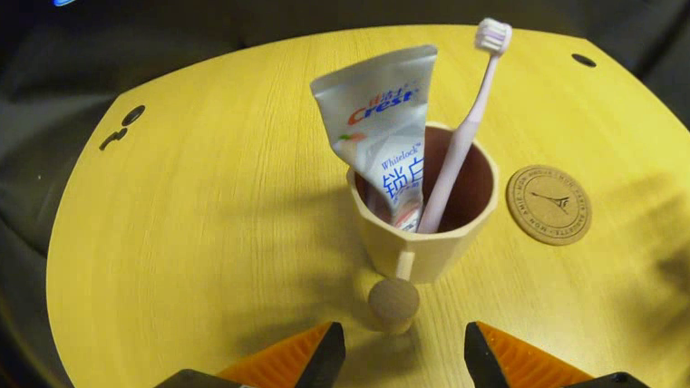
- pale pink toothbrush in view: 1
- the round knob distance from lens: 10 centimeters
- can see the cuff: 0
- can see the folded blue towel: 0
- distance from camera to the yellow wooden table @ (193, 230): 25 centimeters
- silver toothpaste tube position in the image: (383, 126)
